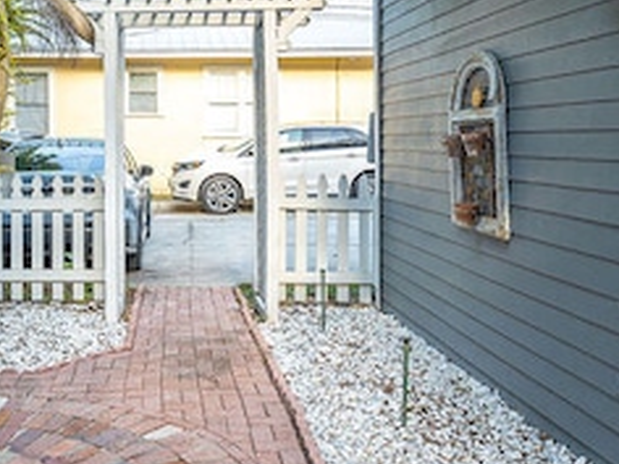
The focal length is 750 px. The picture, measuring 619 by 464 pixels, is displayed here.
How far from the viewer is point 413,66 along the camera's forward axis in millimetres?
5426

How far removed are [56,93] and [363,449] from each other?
37.3 feet

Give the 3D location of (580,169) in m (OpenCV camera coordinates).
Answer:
(1.11, -0.28, 3.39)

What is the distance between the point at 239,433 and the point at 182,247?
17.9ft

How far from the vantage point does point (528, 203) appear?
3.85m

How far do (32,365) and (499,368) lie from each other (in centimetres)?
259

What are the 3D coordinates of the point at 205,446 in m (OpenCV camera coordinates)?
(-0.47, 0.92, 3.31)

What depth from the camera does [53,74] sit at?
12963 mm

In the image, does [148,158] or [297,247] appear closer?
[297,247]

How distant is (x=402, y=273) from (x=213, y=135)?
8429mm

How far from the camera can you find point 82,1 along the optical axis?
513 cm

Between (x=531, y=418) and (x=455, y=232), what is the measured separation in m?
1.25

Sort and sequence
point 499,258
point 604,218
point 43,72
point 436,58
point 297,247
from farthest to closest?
1. point 43,72
2. point 297,247
3. point 436,58
4. point 499,258
5. point 604,218

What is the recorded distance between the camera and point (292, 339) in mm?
5122

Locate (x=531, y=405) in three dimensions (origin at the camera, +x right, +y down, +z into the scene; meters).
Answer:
(1.00, 0.79, 3.88)

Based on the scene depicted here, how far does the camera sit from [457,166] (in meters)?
4.51

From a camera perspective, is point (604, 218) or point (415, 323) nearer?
point (604, 218)

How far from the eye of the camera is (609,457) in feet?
10.8

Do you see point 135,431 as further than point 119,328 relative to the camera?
No

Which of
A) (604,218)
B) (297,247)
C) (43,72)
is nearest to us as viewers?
(604,218)

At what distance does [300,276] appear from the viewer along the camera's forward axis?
6.12m

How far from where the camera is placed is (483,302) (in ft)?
14.4

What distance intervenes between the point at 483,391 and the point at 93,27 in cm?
431
